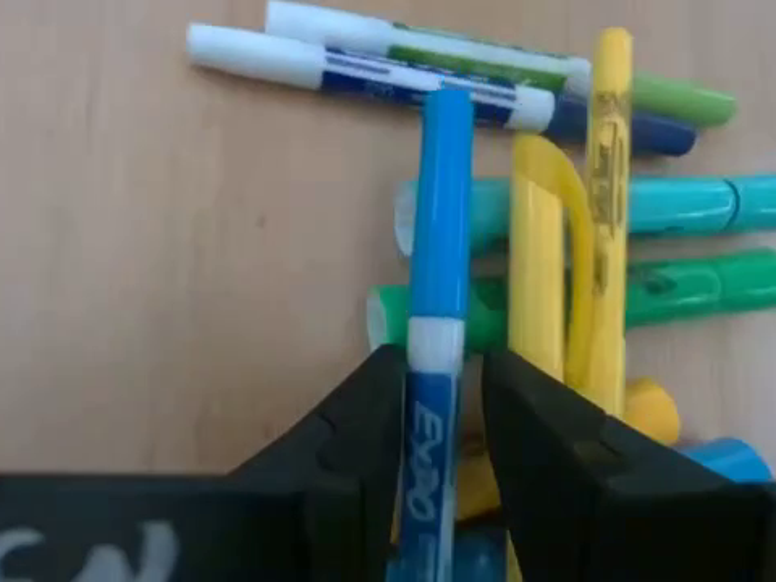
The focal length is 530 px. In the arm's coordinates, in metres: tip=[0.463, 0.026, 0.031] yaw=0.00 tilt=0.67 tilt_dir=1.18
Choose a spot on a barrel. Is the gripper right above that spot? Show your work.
Barrel: pixel (425, 424)
Where the gripper would land: (441, 381)
Error right in the image ≈ -0.007 m
Error up in the image ≈ -0.009 m
Image right, in the arm's axes = (cos(yaw), sin(yaw)) = (cos(0.00), sin(0.00)) = (1.000, 0.000)
Image up, in the arm's axes = (-sin(yaw), cos(yaw)) = (0.000, 1.000)
Move = error right * image right + error up * image up = -0.007 * (1.000, 0.000) + (-0.009) * (0.000, 1.000) = (-0.007, -0.009) m
New position = tip + move = (0.463, 0.026) + (-0.007, -0.009) = (0.456, 0.017) m
Length of the move = sqrt((-0.007)^2 + (-0.009)^2) = 0.011 m
Lined up (within 0.02 m)? 0.011 < 0.02, so yes
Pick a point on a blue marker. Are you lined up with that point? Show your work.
Blue marker: pixel (442, 210)
Where the gripper would land: (441, 381)
Error right in the image ≈ -0.004 m
Error up in the image ≈ 0.032 m
Image right, in the arm's axes = (cos(yaw), sin(yaw)) = (cos(0.00), sin(0.00)) = (1.000, 0.000)
Image up, in the arm's axes = (-sin(yaw), cos(yaw)) = (0.000, 1.000)
Move = error right * image right + error up * image up = -0.004 * (1.000, 0.000) + 0.032 * (0.000, 1.000) = (-0.004, 0.032) m
New position = tip + move = (0.463, 0.026) + (-0.004, 0.032) = (0.459, 0.058) m
Length of the move = sqrt((-0.004)^2 + 0.032^2) = 0.032 m
Lined up (within 0.02 m)? 0.032 >= 0.02, so no
